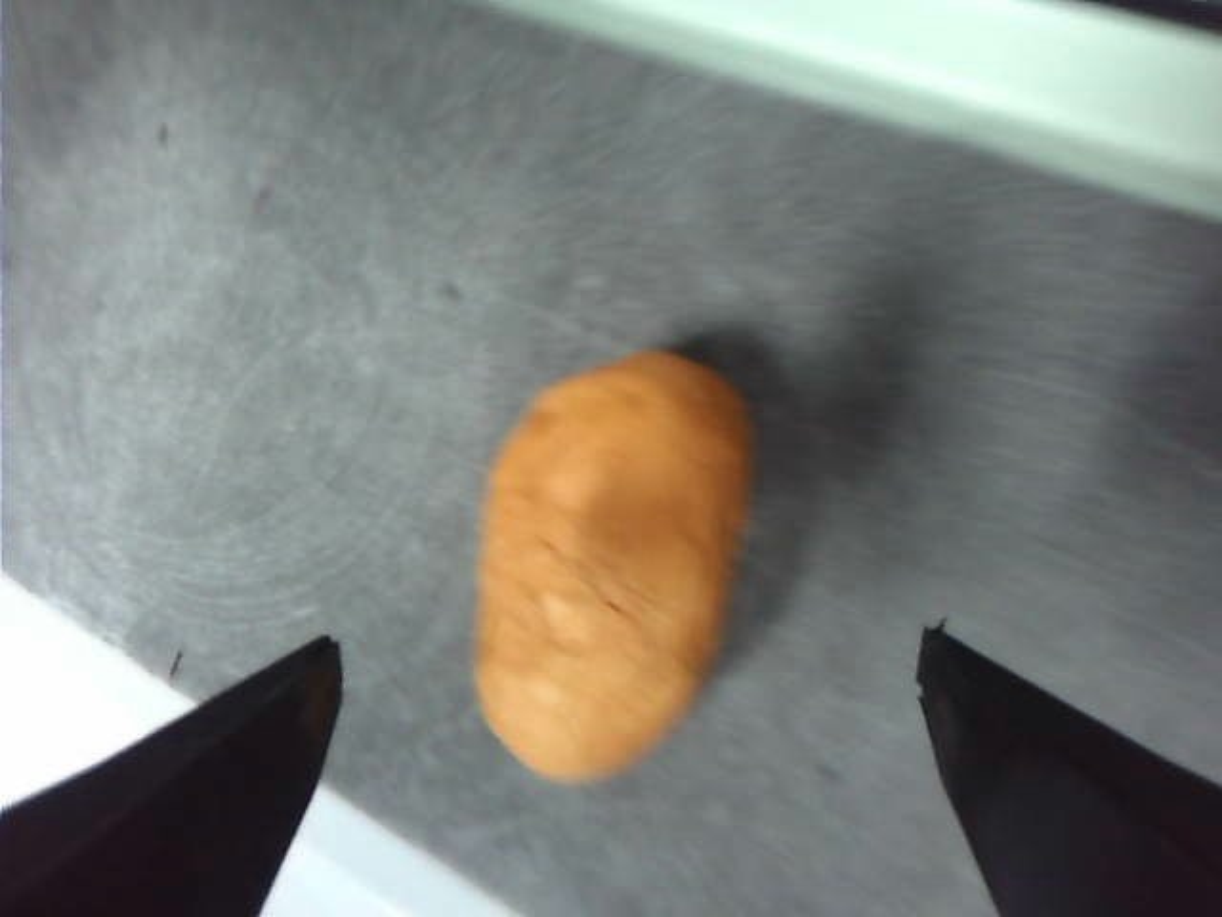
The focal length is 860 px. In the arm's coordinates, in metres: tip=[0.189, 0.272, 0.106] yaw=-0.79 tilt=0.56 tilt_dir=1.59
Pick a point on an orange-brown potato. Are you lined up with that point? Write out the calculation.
Orange-brown potato: pixel (608, 558)
Where the gripper would land: (729, 611)
Error right in the picture ≈ -0.021 m
Error up in the picture ≈ 0.011 m
Picture right, in the arm's axes = (cos(yaw), sin(yaw)) = (cos(-0.79), sin(-0.79)) = (0.704, -0.710)
Picture up, in the arm's axes = (-sin(yaw), cos(yaw)) = (0.710, 0.704)
Move = error right × picture right + error up × picture up = -0.021 × (0.704, -0.710) + 0.011 × (0.710, 0.704) = (-0.007, 0.023) m
Goal = tip + move = (0.189, 0.272) + (-0.007, 0.023) = (0.182, 0.295) m
Distance to move = √((-0.007)² + 0.023²) = 0.024 m
Lined up (within 0.02 m)? 0.024 ≥ 0.02, so no
